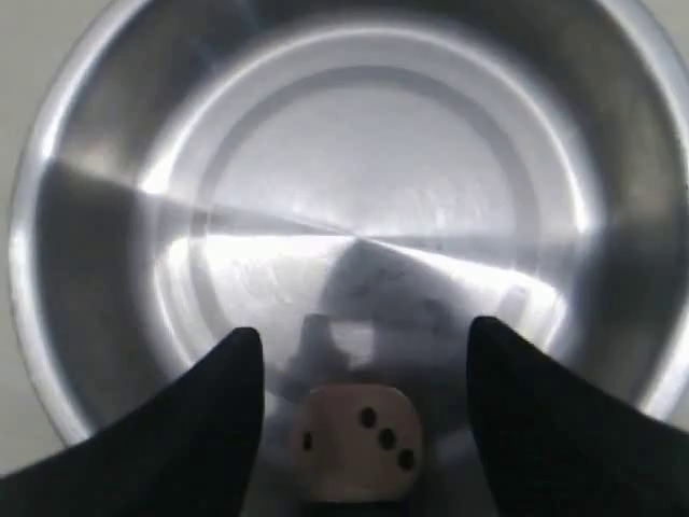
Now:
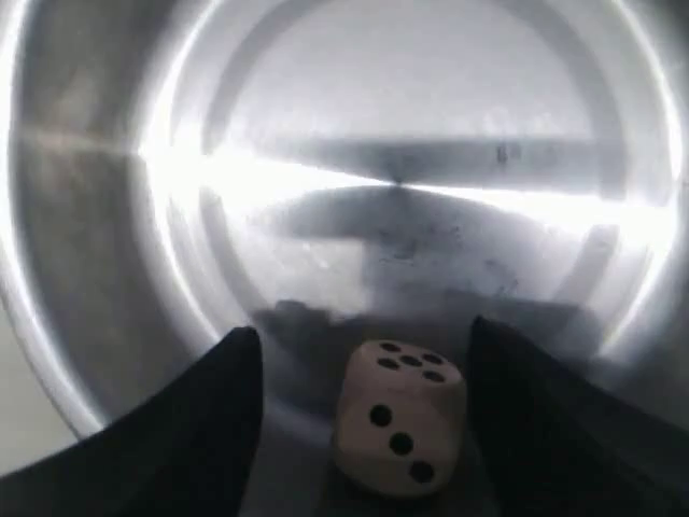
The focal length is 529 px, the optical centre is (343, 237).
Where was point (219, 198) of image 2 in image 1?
[204, 243]
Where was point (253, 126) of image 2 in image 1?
[239, 187]
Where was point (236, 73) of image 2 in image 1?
[230, 145]
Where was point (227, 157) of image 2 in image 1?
[215, 210]
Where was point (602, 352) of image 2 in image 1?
hidden
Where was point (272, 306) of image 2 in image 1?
hidden
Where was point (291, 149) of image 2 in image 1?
[268, 208]
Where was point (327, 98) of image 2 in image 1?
[301, 171]
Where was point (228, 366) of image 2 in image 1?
on the gripper
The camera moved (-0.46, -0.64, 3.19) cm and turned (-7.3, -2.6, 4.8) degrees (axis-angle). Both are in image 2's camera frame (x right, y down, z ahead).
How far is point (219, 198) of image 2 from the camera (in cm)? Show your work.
Match in image 1: (204, 243)
Lens distortion: small
Without the rotation = (204, 243) rotated by (7.3, 2.6, -4.8) degrees = (227, 186)
Shift in y = 186 − 198 = -12 px
Pixels from centre = 186 − 237 = -51 px
Depth = (focal length × move down − pixels from centre × move ahead) / shift = (529 × (-0.64) − (-51) × 3.19) / (-12) = (-338.56 − (-162.69)) / (-12) = -175.87 / (-12) = 14.7 cm
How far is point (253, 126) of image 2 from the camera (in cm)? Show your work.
Match in image 1: (239, 187)
Lens distortion: small
Without the rotation = (239, 187) rotated by (7.3, 2.6, -4.8) degrees = (255, 127)
Shift in x = 255 − 253 = 2 px, too small to triangulate
Depth by eye ≈ 14.6 cm
